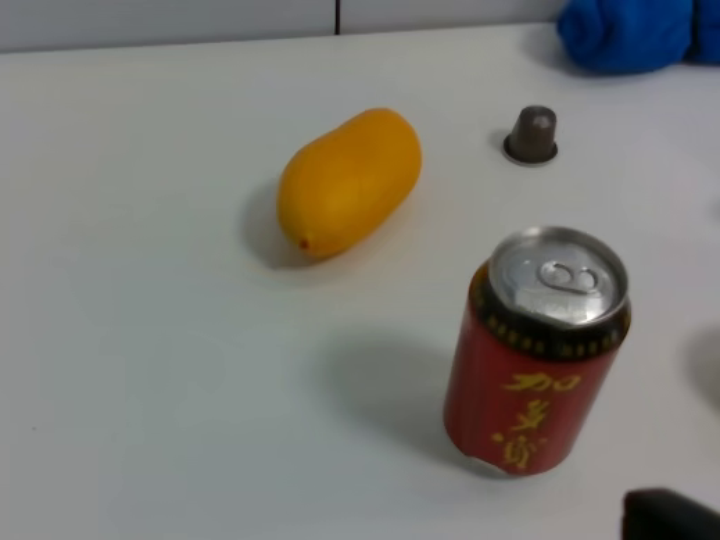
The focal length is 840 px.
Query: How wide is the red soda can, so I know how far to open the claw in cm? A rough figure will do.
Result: 6 centimetres
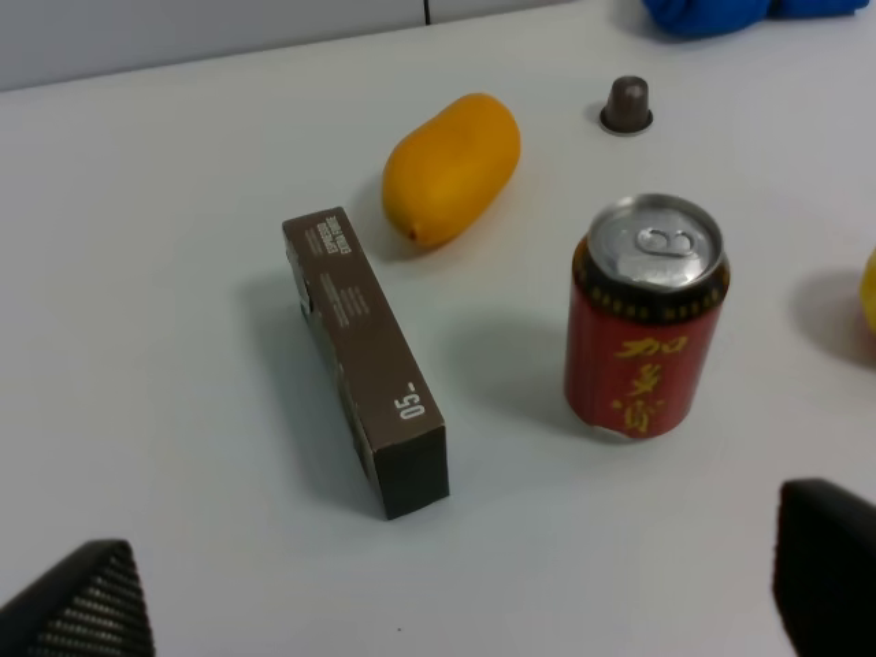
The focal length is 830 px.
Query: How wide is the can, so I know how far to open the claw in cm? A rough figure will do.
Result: 6 centimetres
